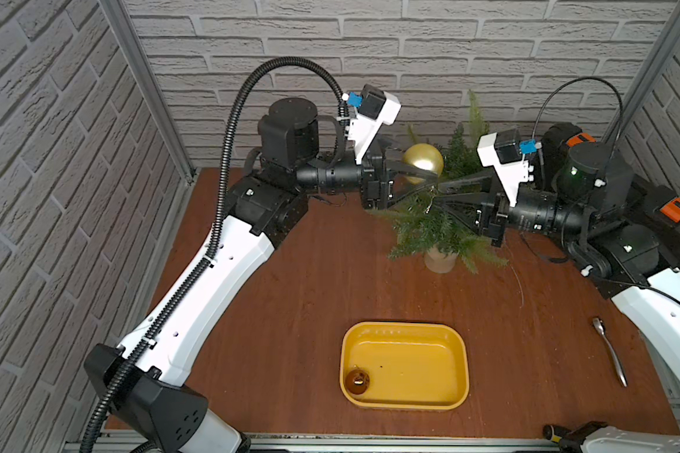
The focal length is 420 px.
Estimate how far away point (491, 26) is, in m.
0.943
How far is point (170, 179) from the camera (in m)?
1.197
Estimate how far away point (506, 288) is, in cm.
99.5
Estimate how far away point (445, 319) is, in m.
0.948
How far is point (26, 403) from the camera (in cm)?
68.7
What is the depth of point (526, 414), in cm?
82.7
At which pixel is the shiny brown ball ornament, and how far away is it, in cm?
(357, 381), 82.2 cm
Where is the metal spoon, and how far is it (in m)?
(623, 380), 0.853 m
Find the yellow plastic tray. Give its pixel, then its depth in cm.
(409, 366), 87.8 cm
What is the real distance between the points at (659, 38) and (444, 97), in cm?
48.8
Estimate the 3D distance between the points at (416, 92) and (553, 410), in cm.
77.9
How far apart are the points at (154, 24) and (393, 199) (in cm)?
74.7
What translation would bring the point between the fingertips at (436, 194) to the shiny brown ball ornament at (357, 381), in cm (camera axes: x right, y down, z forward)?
-11.7, 35.1, 22.2
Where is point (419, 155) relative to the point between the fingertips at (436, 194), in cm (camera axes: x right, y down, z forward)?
-2.6, -5.2, -2.3
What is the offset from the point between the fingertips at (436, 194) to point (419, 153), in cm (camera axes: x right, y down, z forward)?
-2.7, -5.5, -2.4
